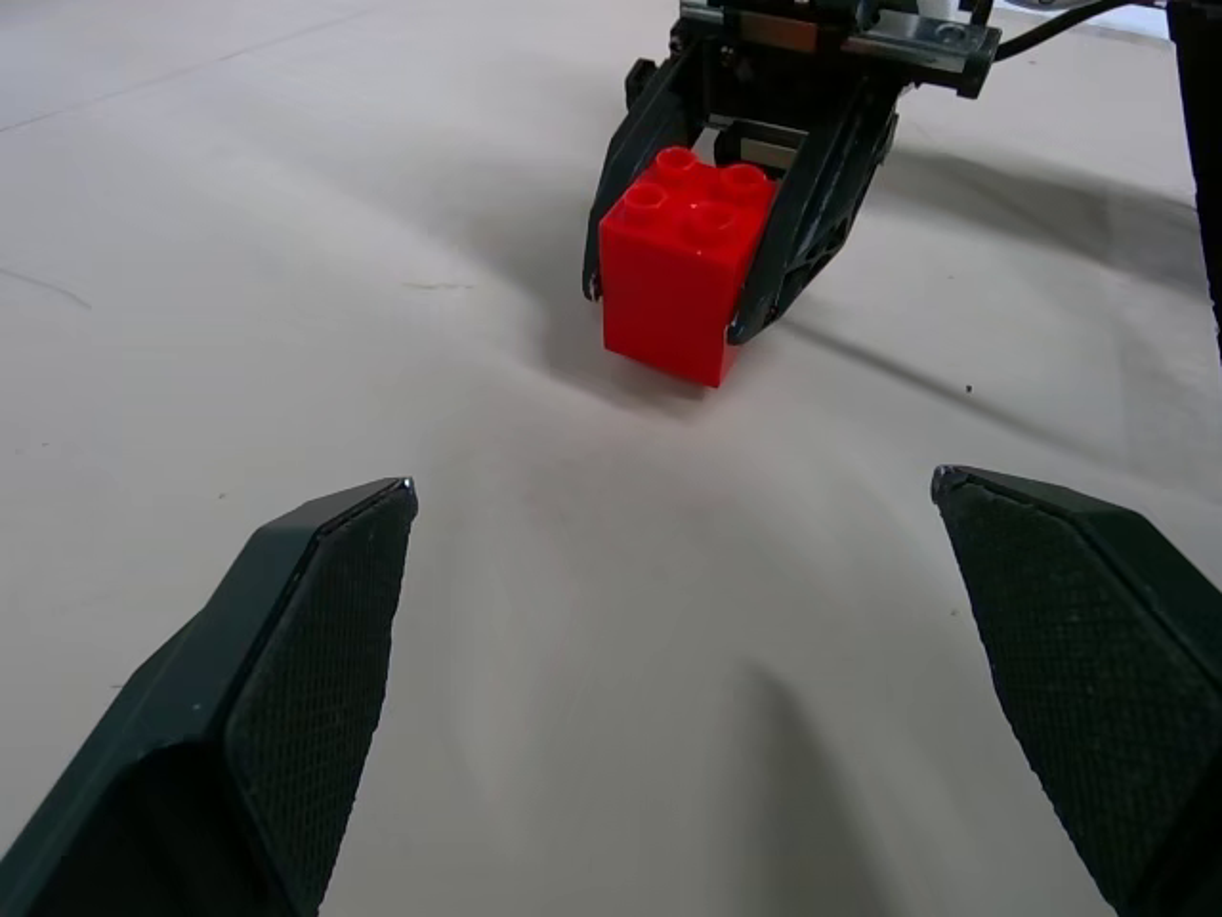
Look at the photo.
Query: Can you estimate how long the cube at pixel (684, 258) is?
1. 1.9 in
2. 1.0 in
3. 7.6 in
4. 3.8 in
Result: 1.
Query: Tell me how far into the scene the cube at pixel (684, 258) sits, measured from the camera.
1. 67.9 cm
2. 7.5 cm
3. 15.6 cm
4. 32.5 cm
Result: 3.
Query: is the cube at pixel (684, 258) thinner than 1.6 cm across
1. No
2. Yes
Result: 1.
